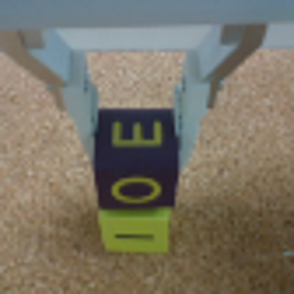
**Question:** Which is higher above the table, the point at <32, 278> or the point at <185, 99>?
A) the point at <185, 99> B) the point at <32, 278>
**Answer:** A)

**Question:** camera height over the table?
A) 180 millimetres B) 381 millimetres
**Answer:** A)

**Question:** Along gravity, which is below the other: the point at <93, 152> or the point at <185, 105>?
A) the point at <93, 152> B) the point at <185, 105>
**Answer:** A)

